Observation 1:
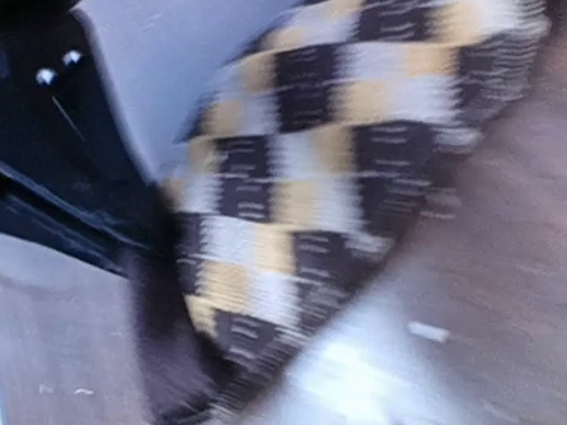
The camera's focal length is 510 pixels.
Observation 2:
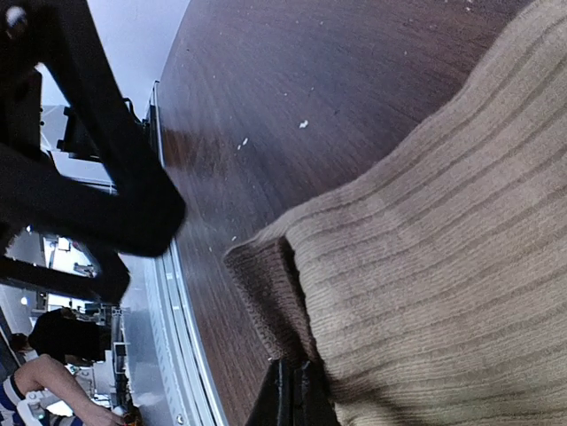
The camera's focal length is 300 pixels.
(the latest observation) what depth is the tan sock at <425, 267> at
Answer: 0.065 metres
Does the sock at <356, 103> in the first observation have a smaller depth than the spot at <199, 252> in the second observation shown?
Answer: Yes
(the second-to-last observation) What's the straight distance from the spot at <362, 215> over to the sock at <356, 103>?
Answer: 0.026 metres
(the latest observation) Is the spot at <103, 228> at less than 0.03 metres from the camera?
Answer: No
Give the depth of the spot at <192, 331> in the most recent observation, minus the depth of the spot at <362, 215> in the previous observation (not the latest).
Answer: 0.086 metres
